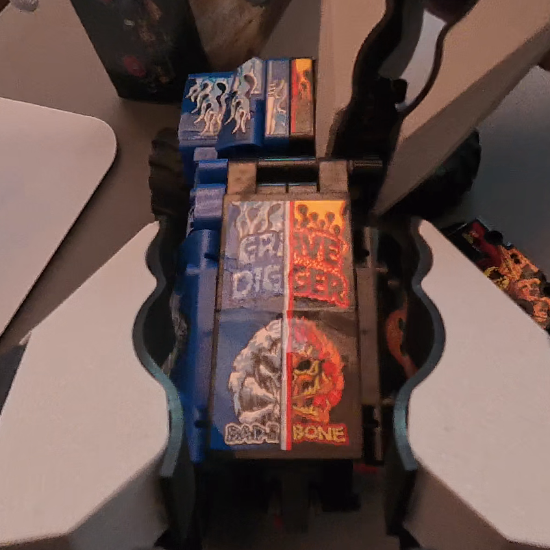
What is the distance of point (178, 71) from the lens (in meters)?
0.28

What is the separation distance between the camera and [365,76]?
147 millimetres

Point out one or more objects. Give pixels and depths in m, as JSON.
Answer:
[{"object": "toy monster truck", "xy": [287, 319], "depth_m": 0.116}]

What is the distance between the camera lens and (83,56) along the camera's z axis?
342 millimetres

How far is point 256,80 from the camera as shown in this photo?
0.563 feet

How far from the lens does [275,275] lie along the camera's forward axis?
12.2 cm

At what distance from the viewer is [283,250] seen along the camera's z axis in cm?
12.6

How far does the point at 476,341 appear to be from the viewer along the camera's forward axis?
0.296ft
